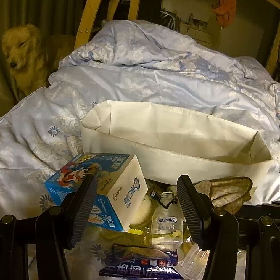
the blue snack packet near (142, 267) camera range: 122 mm
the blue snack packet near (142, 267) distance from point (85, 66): 592 mm
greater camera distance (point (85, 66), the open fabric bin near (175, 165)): point (85, 66)
